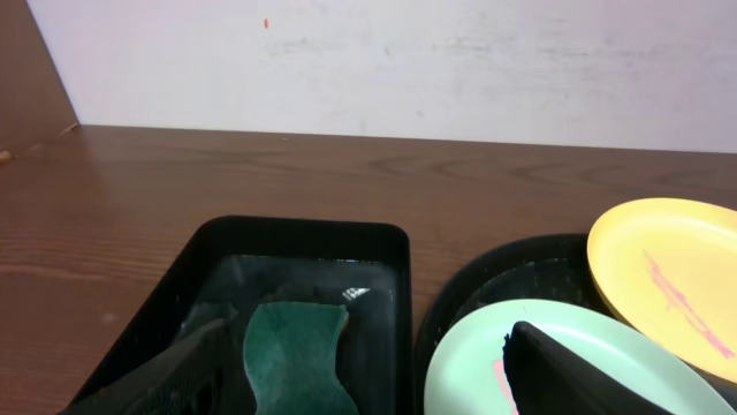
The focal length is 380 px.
Prompt: Assuming grippers parked at each side edge of the image and the closer one picks things up, will the right gripper pick up the small rectangular black tray at <251, 261>?
Response: no

Prompt: To blur out the part of the small rectangular black tray at <251, 261> for privacy, which half of the image can stay sharp, right or left?
Response: right

